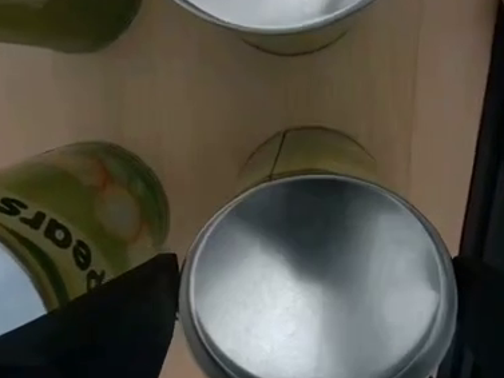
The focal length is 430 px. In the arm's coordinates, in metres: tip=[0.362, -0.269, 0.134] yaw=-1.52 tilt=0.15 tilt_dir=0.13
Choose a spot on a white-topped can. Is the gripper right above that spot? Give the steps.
White-topped can: pixel (313, 293)
Spot straight below the gripper: (323, 279)
Error right in the picture ≈ -0.002 m
Error up in the picture ≈ -0.002 m
Picture right, in the arm's axes = (cos(yaw), sin(yaw)) = (cos(-1.52), sin(-1.52)) = (0.051, -0.999)
Picture up, in the arm's axes = (-sin(yaw), cos(yaw)) = (0.999, 0.051)
Move = error right · picture right + error up · picture up = -0.002 · (0.051, -0.999) + (-0.002) · (0.999, 0.051) = (-0.002, 0.002) m
New position = tip + move = (0.362, -0.269) + (-0.002, 0.002) = (0.360, -0.267) m
Distance to move = √((-0.002)² + 0.002²) = 0.003 m
Lined up (within 0.02 m)? 0.003 < 0.02, so yes
